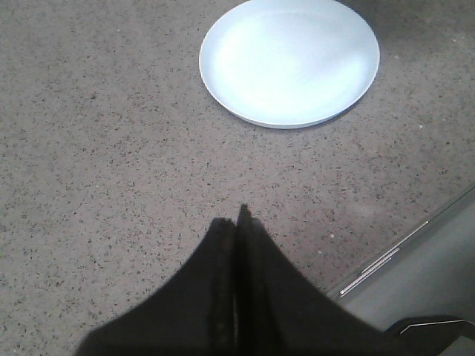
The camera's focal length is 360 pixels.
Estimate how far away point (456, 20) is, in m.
0.395
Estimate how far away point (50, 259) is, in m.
0.312
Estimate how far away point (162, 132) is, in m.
0.365
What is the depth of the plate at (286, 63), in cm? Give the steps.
Real size: about 18.1 cm
Opposite edges: (200, 64), (378, 64)
Apparent size = 378 - 200 = 178 px
Distance = focal length * real size / apparent size = 360 * 18.1 / 178 = 36.6 cm
